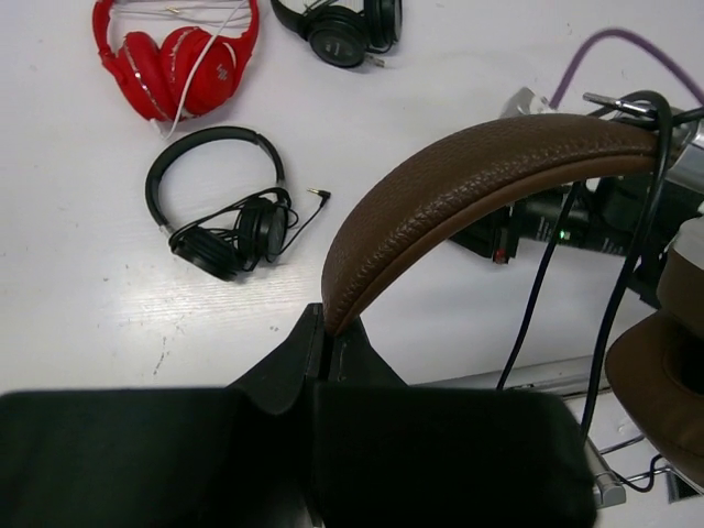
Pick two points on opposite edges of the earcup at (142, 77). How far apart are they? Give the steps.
Actual size ≈ 4.4 cm
Edges: (120, 85), (161, 72)
Size in the image = √((161 − 120)² + (85 − 72)²) = 43 px
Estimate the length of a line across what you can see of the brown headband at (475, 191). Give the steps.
Actual size ≈ 7.9 cm
Edges: (324, 271), (608, 122)
Size in the image = √((608 − 324)² + (271 − 122)²) = 321 px
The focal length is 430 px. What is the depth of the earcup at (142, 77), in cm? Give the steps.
Distance = focal length × actual size ÷ size in the image = 430 × 4.4 ÷ 43 = 44.0 cm
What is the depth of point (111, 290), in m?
0.463
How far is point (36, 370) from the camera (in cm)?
44.8
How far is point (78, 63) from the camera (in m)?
0.489
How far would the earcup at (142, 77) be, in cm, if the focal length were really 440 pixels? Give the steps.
Distance = focal length × actual size ÷ size in the image = 440 × 4.4 ÷ 43 = 45.0 cm
